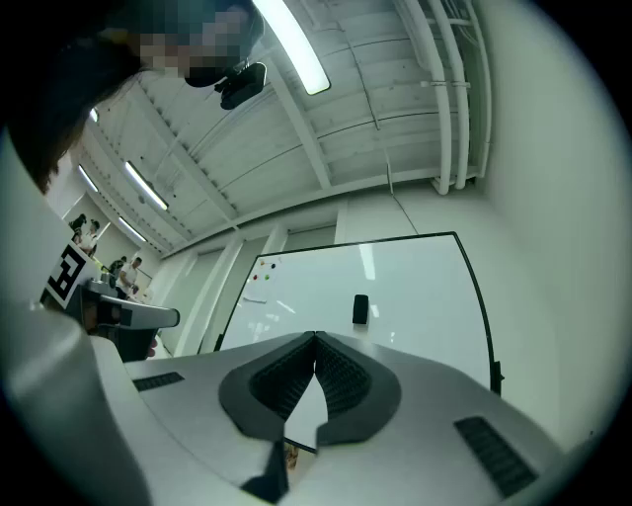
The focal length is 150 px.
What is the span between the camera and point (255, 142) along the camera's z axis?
1406 millimetres

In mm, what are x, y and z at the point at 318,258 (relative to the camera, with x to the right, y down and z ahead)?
(8, 11, 802)

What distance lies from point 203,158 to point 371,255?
8.035ft

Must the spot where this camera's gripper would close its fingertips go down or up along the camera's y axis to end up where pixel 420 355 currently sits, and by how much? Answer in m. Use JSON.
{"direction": "down", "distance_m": 0.263}

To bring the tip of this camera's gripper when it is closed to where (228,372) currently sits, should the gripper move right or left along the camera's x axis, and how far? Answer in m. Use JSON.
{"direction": "left", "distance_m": 0.033}

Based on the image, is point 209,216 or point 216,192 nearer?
point 216,192

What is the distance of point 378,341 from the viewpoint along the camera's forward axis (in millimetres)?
452

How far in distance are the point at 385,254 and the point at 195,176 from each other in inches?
99.94

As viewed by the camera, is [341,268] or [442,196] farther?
[442,196]

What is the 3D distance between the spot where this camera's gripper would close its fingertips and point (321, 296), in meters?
0.56

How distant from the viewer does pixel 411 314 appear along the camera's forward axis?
46.1cm

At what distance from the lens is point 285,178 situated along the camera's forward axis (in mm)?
1732

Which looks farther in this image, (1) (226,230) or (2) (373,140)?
(1) (226,230)

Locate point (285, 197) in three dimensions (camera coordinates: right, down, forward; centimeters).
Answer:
(-42.6, -81.5, 194.9)

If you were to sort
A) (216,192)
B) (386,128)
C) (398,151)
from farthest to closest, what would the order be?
1. (216,192)
2. (398,151)
3. (386,128)

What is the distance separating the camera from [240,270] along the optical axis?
1.94 m

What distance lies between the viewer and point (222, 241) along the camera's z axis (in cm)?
259.7

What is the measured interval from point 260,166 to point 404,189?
5.669 feet

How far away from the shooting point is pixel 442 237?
0.58 m

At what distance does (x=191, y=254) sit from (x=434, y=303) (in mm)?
4350

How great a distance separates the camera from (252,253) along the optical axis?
6.785 feet

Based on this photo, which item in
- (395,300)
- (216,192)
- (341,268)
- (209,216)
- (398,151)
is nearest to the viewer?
(395,300)

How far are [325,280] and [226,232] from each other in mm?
2627

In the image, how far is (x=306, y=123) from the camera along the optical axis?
1111 mm

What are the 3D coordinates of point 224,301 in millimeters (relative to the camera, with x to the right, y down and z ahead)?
(-1173, 577, 1685)

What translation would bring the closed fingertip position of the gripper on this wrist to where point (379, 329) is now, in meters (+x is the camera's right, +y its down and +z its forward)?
(0.229, 0.205, 0.370)

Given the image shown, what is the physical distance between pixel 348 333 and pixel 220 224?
2991mm
